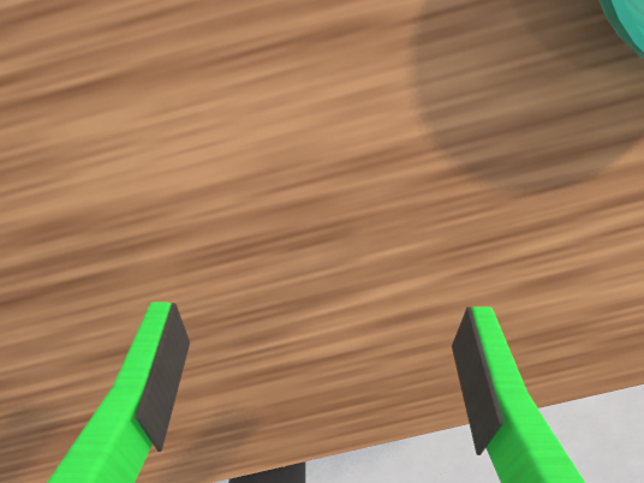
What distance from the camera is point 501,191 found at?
173 mm

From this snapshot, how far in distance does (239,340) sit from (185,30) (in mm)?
124

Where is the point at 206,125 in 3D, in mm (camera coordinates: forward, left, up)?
(162, 43, 43)

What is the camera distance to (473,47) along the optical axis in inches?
6.13

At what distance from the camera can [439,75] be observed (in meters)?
0.158

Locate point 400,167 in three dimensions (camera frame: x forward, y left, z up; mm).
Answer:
(169, -31, 29)

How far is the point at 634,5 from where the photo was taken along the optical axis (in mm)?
148

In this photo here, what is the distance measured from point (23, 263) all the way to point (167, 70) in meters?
0.098

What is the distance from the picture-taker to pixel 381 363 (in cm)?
19.7

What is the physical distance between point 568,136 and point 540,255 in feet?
0.160

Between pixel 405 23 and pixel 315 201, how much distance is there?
71 mm

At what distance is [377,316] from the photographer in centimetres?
18.9

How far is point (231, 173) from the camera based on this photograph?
0.168m

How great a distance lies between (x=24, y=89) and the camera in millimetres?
156

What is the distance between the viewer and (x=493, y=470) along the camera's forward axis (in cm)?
100.3

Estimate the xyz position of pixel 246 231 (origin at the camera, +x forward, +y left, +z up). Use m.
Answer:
(0.175, 0.030, 0.004)
